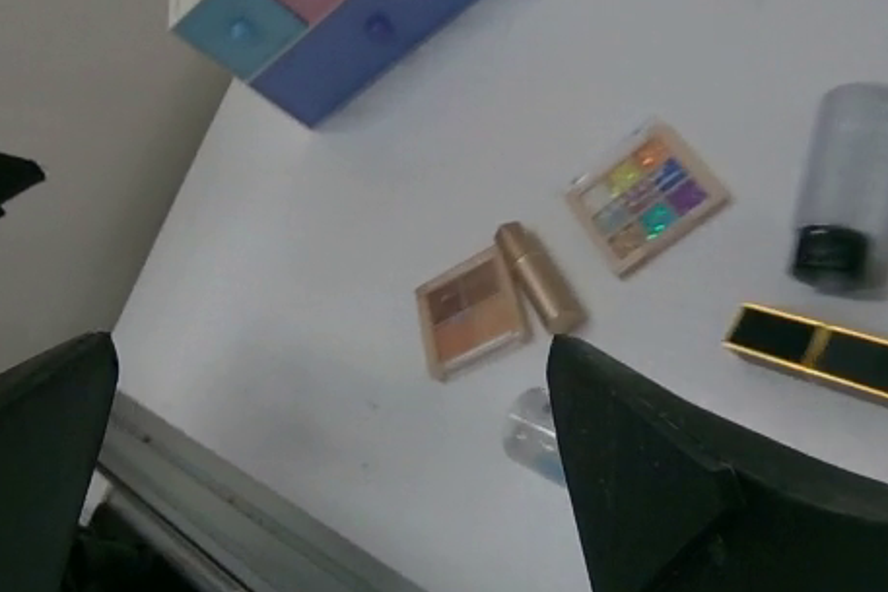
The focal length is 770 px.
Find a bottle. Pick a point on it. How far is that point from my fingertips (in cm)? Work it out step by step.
Where the fingertips would meet: at (327, 354), depth ≈ 14.9 cm
Bottle: at (852, 183), depth ≈ 33.1 cm
Ahead = object depth - fingertip depth = 33.1 - 14.9 = 18.2 cm
Right of the fingertips ≈ 22.3 cm
Down from the fingertips ≈ -5.1 cm
Straight-line distance = √(ahead² + right² + down²) = √(18.2² + 22.3² + (-5.1)²) = 29.2 cm
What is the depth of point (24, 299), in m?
0.797
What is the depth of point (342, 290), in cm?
57.4
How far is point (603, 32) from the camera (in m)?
0.503
